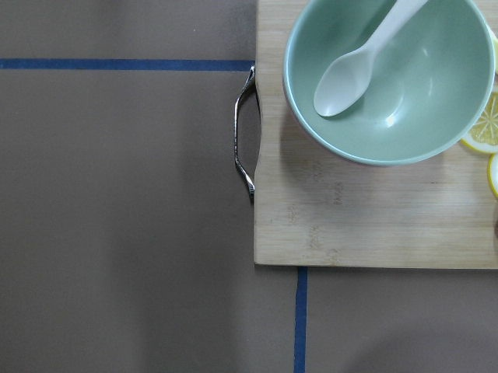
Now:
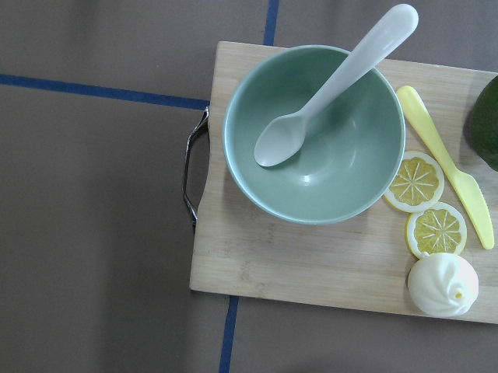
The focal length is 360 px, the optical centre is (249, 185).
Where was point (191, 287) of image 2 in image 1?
[255, 261]
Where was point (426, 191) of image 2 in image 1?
out of view
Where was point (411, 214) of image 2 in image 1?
[493, 155]
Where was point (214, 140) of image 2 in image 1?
[264, 99]
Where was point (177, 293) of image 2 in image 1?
[240, 270]
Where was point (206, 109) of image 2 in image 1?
[252, 68]
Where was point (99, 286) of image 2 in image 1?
[156, 271]
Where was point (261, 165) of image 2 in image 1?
[324, 115]
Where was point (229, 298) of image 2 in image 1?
[298, 270]
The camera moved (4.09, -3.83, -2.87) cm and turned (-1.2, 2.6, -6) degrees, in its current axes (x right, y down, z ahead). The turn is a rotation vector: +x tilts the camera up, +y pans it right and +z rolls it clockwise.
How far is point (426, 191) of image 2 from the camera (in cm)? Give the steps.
Match in image 1: out of view, so can't triangulate
Depth by eye ≈ 34.0 cm
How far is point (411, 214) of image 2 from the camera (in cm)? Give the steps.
Match in image 1: (493, 155)
Lens distortion: small
With the camera's turn undone = (493, 155) rotated by (1.2, -2.6, 6) degrees = (472, 173)
Parallax in x = 472 - 411 = 61 px
Pixels from centre = 472 - 249 = 223 px
Depth = (focal length * move right - pixels from centre * move ahead) / parallax = (360 * 4.09 - 223 * (-2.87)) / 61 = (1472.4 - (-640.01)) / 61 = 2112.41 / 61 = 34.6 cm
